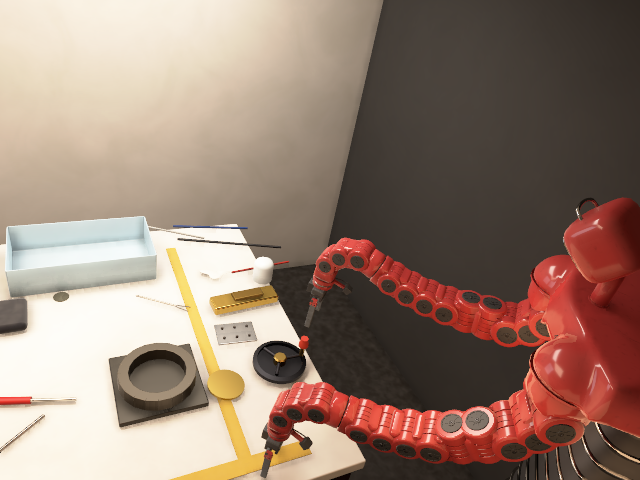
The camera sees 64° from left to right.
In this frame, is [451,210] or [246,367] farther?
[451,210]

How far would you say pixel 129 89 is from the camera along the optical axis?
238.9cm

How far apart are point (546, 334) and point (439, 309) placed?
0.28 m

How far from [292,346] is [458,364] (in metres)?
0.97

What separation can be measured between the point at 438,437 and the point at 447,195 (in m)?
1.40

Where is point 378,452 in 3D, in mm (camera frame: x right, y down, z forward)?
(274, 997, 2417)

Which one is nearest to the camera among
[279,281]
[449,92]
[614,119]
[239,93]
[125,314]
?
[614,119]

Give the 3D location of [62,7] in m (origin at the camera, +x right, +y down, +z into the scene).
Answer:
(-1.048, -0.946, 2.097)

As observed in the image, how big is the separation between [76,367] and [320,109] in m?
1.85

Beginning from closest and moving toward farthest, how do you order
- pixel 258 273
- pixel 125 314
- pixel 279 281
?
1. pixel 125 314
2. pixel 258 273
3. pixel 279 281

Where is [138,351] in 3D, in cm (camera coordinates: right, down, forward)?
(-57.6, 35.4, 163.6)

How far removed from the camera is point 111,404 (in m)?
1.53

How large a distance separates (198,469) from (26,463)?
44.1cm

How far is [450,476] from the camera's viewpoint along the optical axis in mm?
2379

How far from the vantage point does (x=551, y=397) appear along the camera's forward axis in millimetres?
998

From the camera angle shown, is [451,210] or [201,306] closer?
[201,306]

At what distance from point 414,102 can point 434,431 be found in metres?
1.75

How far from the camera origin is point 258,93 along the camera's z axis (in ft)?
8.75

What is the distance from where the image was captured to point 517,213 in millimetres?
2010

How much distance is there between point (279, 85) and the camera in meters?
2.69

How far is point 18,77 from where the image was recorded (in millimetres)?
2174

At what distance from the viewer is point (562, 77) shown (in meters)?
1.77

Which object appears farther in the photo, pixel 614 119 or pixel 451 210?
pixel 451 210
